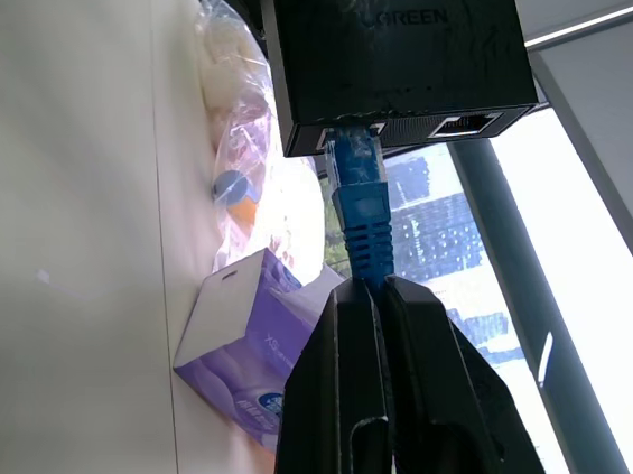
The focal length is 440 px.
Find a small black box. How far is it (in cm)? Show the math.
Location: (428, 67)
Edges: (273, 76), (526, 51)
Span in pixels = √((526 − 273)² + (76 − 51)²) = 254 px
True span ≈ 5.3 cm
Distance = focal length × true span / span in pixels = 440 × 5.3 / 254 = 9.2 cm
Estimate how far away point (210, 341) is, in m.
0.238
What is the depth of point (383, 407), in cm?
6.0
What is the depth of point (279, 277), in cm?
27.5
